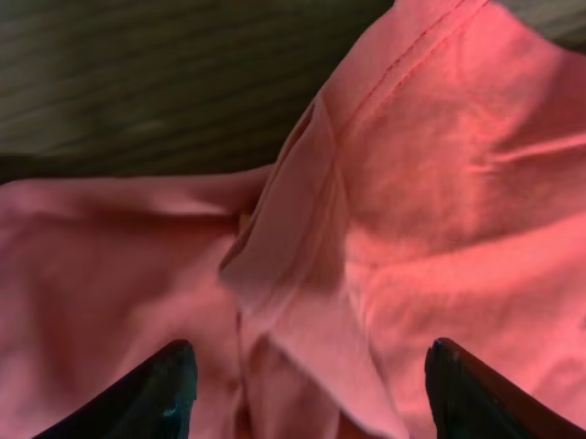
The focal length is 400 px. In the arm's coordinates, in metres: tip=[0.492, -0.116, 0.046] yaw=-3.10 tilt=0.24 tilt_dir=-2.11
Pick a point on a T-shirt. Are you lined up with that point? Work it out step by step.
T-shirt: pixel (469, 212)
Where the gripper would land: (295, 290)
Offset right in the picture ≈ 0.060 m
Offset up in the picture ≈ 0.025 m
Picture right, in the arm's axes = (cos(yaw), sin(yaw)) = (cos(-3.10), sin(-3.10)) = (-0.999, -0.042)
Picture up, in the arm's axes = (-sin(yaw), cos(yaw)) = (0.042, -0.999)
Move = offset right * picture right + offset up * picture up = 0.060 * (-0.999, -0.042) + 0.025 * (0.042, -0.999) = (-0.059, -0.027) m
Target = tip + move = (0.492, -0.116) + (-0.059, -0.027) = (0.433, -0.143) m
Distance to move = sqrt((-0.059)^2 + (-0.027)^2) = 0.065 m
Lined up (within 0.02 m)? 0.065 >= 0.02, so no
